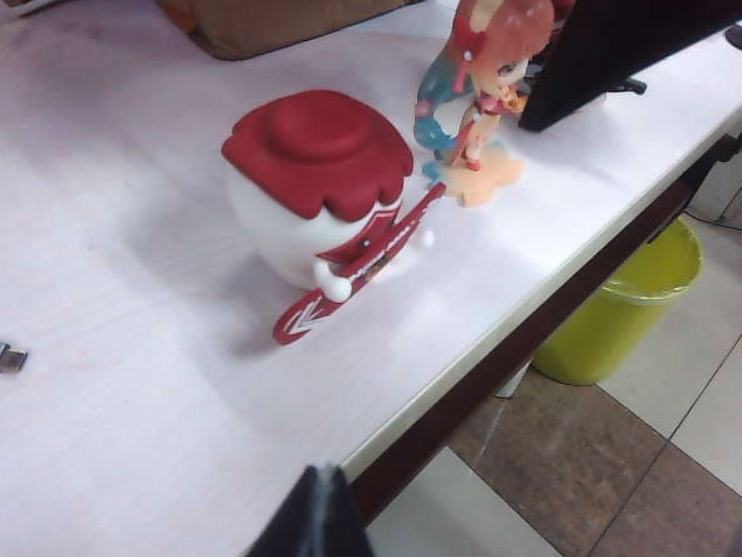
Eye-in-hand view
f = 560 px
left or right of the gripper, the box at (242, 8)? It's left for the box at (242, 8).
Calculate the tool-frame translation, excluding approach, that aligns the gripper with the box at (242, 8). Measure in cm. Move 7.3 centimeters to the left and 4.8 centimeters up.
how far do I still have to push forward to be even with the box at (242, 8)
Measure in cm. Still 28.8 centimeters.
